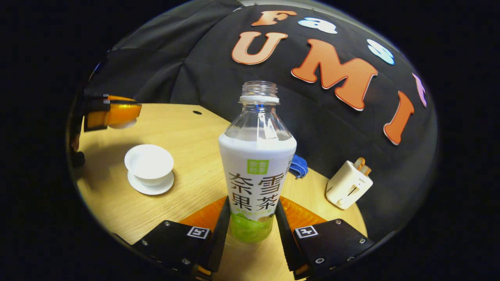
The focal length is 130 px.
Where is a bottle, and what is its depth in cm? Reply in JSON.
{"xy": [258, 143], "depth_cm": 7.4}
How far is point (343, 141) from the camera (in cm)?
42.9
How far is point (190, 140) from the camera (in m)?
0.38
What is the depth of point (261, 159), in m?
0.07
